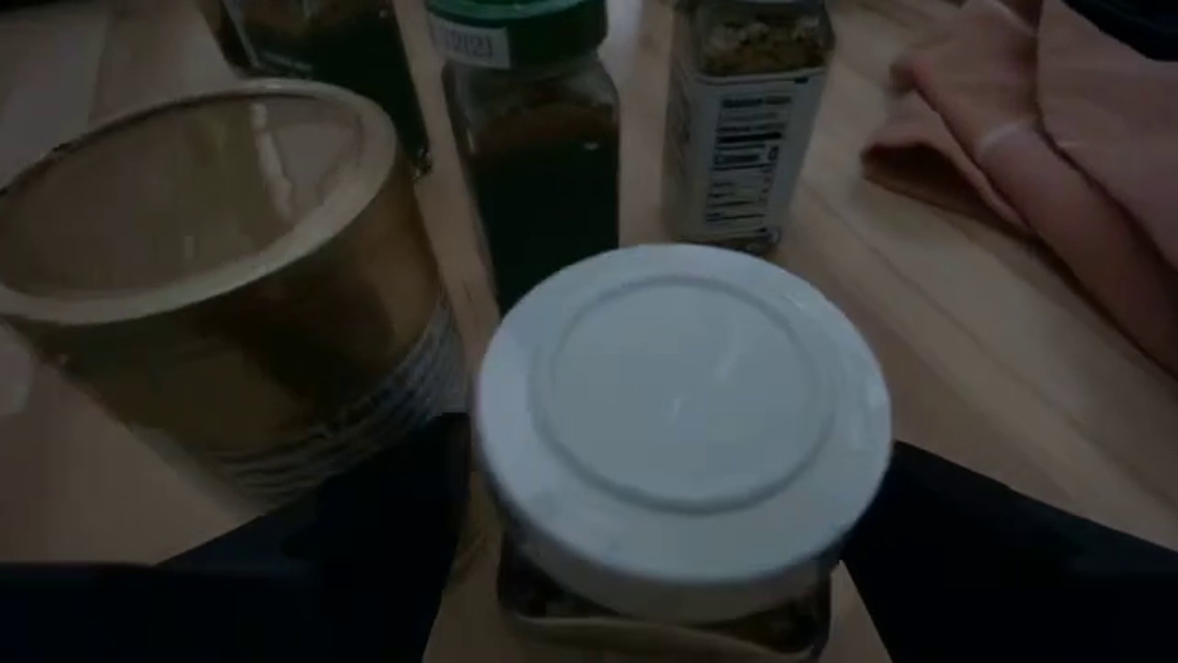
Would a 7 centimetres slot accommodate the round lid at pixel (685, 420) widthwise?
yes
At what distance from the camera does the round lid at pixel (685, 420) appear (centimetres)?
The camera is 7.8 centimetres from the round lid at pixel (685, 420).
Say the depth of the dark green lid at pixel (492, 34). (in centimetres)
I'd say 13.7 centimetres.
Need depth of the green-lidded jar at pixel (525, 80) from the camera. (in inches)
About 5.8 inches from the camera.
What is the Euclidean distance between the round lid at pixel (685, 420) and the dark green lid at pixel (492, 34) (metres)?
Estimated: 0.106 metres.
